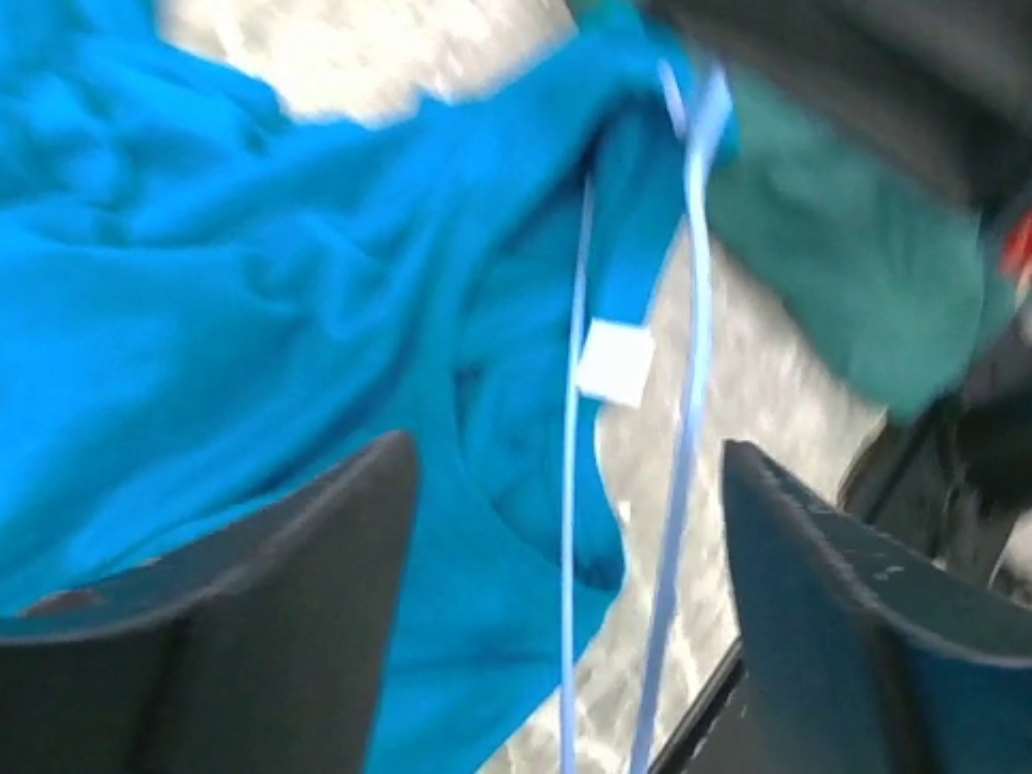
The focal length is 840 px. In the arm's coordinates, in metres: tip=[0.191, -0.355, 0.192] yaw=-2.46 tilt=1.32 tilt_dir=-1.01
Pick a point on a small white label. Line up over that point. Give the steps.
Small white label: pixel (612, 370)
Spot straight below the gripper: (363, 585)
Gap right in the picture: about 0.077 m
Gap up in the picture: about 0.082 m
Picture right, in the arm's axes = (cos(yaw), sin(yaw)) = (cos(-2.46), sin(-2.46)) = (-0.777, -0.630)
Picture up, in the arm's axes = (-sin(yaw), cos(yaw)) = (0.630, -0.777)
Move = gap right * picture right + gap up * picture up = 0.077 * (-0.777, -0.630) + 0.082 * (0.630, -0.777) = (-0.008, -0.112) m
Target = tip + move = (0.191, -0.355) + (-0.008, -0.112) = (0.183, -0.467) m
Length of the move = sqrt((-0.008)^2 + (-0.112)^2) = 0.112 m
Lined up to begin with (within 0.02 m)? 0.112 >= 0.02, so no
